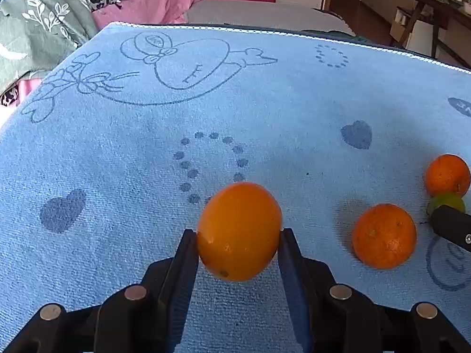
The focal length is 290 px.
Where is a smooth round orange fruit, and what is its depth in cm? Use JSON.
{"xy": [239, 223], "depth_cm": 11.1}
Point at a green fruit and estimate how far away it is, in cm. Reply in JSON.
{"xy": [449, 199], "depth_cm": 16.2}
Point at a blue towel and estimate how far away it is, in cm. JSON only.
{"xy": [89, 186], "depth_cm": 17.9}
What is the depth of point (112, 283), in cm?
13.7
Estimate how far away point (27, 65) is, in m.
0.577
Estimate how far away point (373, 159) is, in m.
0.219
